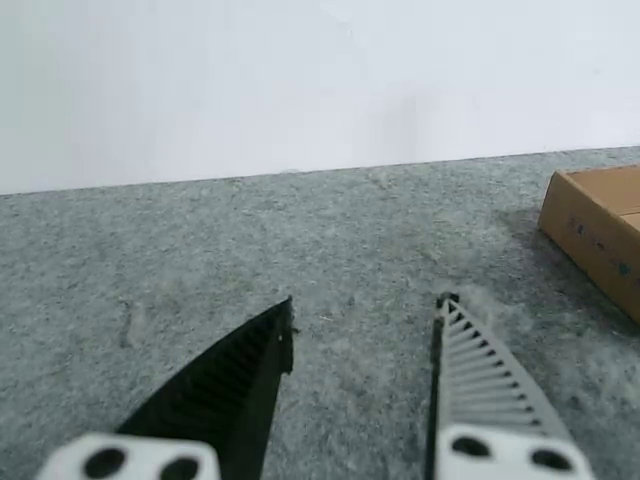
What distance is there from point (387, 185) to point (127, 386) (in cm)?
29.2

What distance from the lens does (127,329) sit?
0.970 feet

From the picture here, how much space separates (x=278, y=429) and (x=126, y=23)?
1.147 ft

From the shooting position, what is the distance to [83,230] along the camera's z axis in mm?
399

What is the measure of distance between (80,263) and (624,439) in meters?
0.375

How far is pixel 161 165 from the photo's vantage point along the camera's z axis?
459 millimetres

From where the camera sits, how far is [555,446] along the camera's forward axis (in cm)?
7.1

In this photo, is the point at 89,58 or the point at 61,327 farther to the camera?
the point at 89,58

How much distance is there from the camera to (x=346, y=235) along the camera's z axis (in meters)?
0.375

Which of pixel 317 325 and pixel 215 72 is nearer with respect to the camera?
pixel 317 325

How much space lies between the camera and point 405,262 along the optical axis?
1.121 feet

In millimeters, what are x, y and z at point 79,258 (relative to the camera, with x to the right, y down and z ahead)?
(-194, 15, 364)

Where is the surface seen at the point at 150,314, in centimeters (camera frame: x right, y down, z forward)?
(-11.5, 5.1, 30.6)

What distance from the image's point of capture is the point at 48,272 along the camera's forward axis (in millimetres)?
350

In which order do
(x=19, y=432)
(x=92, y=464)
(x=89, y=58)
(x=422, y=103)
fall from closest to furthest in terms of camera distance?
1. (x=92, y=464)
2. (x=19, y=432)
3. (x=89, y=58)
4. (x=422, y=103)

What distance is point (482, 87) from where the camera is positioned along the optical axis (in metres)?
0.450

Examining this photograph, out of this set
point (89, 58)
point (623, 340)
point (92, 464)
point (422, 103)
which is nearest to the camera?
point (92, 464)

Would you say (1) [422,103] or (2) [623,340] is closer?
(2) [623,340]

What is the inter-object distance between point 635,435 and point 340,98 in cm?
34.8

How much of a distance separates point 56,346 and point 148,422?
0.247m

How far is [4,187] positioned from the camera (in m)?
0.456

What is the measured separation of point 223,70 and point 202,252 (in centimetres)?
17.2

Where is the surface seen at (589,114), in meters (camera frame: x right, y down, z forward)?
(0.287, -0.134, 0.482)
